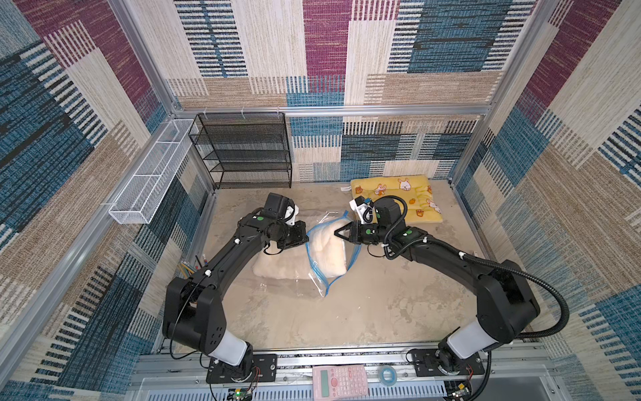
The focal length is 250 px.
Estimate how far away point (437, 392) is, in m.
0.710
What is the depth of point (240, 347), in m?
0.631
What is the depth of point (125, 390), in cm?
71.8
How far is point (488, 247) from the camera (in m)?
1.028
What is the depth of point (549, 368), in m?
0.754
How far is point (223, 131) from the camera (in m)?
1.035
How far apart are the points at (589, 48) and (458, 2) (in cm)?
34.2
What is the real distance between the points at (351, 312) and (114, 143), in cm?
86.5
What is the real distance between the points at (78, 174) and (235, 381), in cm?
66.9
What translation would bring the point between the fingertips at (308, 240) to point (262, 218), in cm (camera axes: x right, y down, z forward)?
-10.1, -8.1, -22.5
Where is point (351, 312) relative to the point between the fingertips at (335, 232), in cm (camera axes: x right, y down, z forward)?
5.6, 27.1, 3.0
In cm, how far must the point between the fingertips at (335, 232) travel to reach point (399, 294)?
32.4
